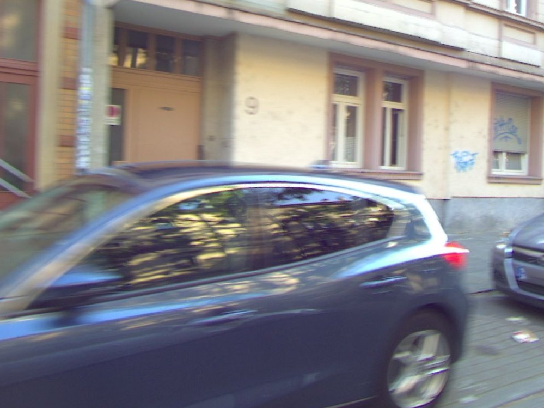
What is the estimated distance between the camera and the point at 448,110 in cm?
1113

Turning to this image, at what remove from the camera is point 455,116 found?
1123 cm

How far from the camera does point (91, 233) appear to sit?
3522 millimetres

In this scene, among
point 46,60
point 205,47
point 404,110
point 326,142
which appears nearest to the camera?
point 46,60

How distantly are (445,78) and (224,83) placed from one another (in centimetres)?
509

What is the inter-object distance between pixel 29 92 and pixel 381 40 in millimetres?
5664

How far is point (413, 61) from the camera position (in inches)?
417

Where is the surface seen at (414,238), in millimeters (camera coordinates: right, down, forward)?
(874, 201, 3314)

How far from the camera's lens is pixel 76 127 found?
277 inches

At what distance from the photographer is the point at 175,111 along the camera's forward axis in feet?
28.5

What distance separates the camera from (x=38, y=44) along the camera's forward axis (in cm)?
691

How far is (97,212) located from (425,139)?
9628 mm

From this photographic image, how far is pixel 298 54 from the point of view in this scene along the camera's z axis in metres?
9.09

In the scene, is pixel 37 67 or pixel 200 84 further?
pixel 200 84

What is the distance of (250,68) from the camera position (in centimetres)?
859

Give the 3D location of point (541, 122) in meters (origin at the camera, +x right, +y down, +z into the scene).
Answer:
(6.56, -1.90, 12.90)

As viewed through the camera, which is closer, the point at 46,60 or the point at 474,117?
the point at 46,60

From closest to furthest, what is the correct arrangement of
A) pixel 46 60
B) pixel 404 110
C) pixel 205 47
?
pixel 46 60 < pixel 205 47 < pixel 404 110

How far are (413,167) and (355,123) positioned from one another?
5.00 ft

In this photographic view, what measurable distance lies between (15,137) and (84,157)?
0.87 m

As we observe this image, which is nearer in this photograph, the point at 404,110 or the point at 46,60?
the point at 46,60

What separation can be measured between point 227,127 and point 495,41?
22.5 feet

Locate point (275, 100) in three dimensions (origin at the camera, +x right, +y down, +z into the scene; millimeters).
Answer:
(65, -1679, 8916)
